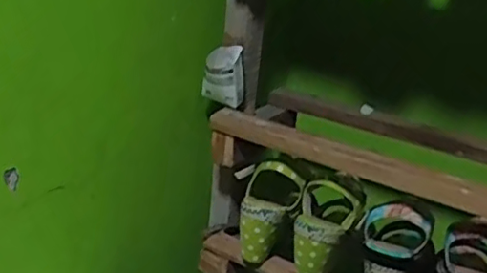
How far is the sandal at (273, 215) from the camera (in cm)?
85.8
